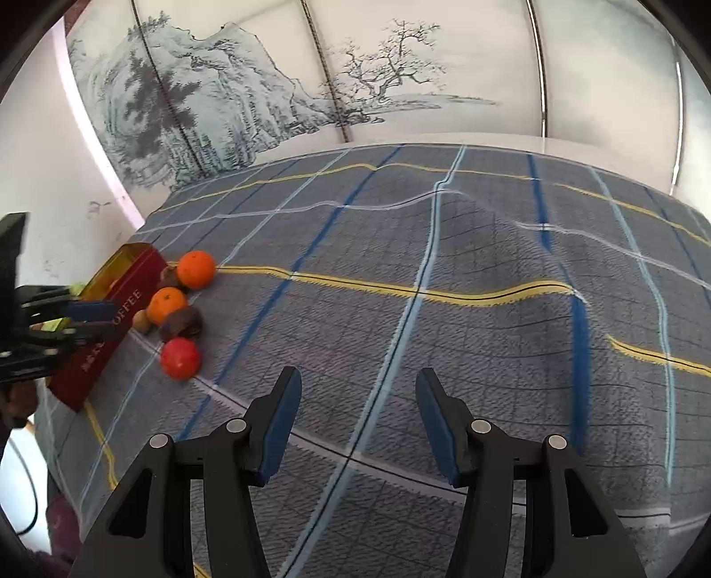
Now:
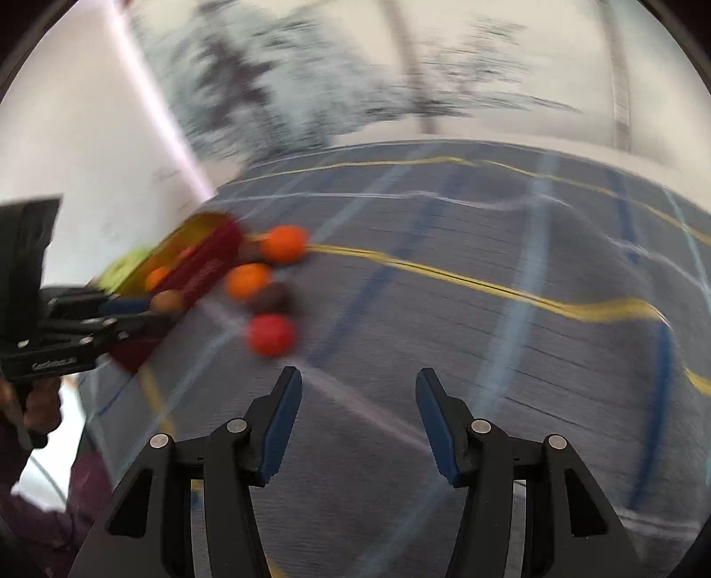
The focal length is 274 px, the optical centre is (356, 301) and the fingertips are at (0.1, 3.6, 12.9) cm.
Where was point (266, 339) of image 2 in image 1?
[178, 363]
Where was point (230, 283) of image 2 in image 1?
[150, 312]
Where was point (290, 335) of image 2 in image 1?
[198, 357]
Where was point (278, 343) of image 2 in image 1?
[188, 366]
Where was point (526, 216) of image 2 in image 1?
[426, 212]
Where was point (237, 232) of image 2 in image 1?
[161, 260]
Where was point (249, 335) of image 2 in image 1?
[165, 361]
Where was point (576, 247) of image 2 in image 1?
[475, 235]
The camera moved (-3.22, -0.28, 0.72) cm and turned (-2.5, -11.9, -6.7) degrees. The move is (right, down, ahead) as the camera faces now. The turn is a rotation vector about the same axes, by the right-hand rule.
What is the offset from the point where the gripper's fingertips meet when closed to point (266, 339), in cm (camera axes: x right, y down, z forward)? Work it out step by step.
Same point in image 1: (178, 363)
Lens distortion: too large to triangulate
Estimated depth ≈ 17.0 cm
Right of the camera ≈ -5.9 cm
Down from the camera ≈ 2.5 cm
Offset = (right, down, depth) − fingertips = (-5.9, 2.5, 17.0) − (0.1, 3.6, 12.9) = (-6.0, -1.1, 4.1) cm
Would closing now pinch that exact spot? no
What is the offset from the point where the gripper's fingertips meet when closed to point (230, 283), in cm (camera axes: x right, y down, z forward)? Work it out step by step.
Same point in image 1: (150, 312)
Lens distortion: too large to triangulate
Estimated depth ≈ 22.8 cm
Right of the camera ≈ -11.4 cm
Down from the camera ≈ -1.6 cm
Offset = (right, down, depth) − fingertips = (-11.4, -1.6, 22.8) − (0.1, 3.6, 12.9) = (-11.5, -5.2, 9.9) cm
Would closing now pinch that exact spot? no
